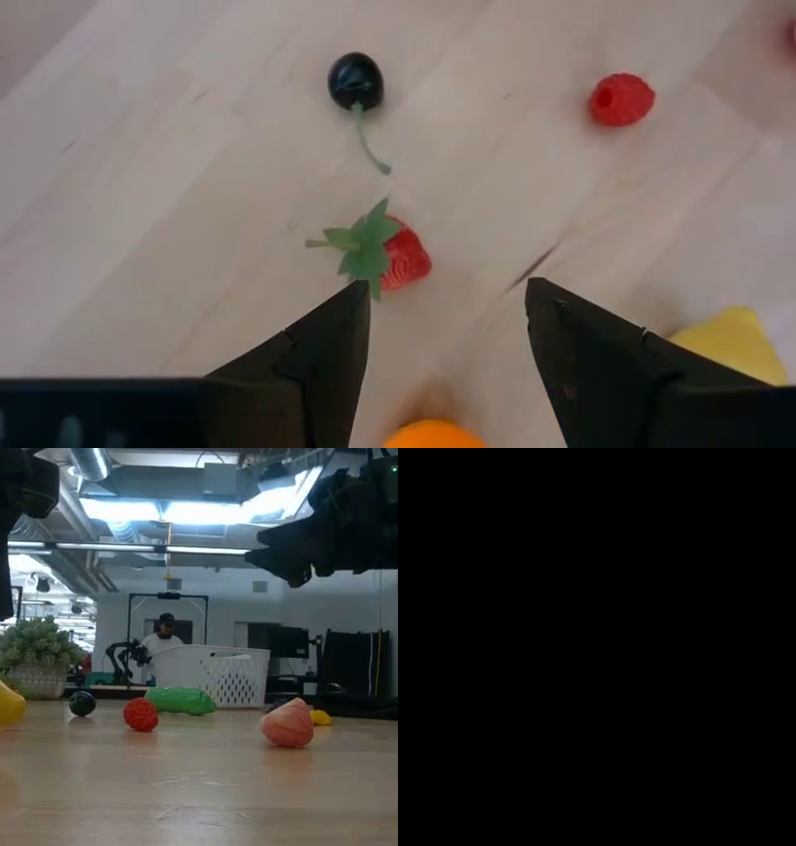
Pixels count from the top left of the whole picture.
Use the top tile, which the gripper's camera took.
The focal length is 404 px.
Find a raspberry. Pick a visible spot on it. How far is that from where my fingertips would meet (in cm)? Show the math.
Where the fingertips would meet: at (439, 298), depth ≈ 11.0 cm
Raspberry: at (621, 98), depth ≈ 17.4 cm
Ahead = object depth - fingertip depth = 17.4 - 11.0 = 6.4 cm
Right of the fingertips ≈ 8.5 cm
Down from the fingertips ≈ -7.6 cm
Total distance = √(ahead² + right² + down²) = √(6.4² + 8.5² + (-7.6)²) = 13.1 cm
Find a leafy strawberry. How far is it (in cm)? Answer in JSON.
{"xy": [395, 254], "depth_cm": 16.1}
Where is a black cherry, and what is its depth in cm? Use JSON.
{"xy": [357, 80], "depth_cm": 16.9}
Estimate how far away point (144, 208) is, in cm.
18.1
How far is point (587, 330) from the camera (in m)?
0.074
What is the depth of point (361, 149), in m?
0.187
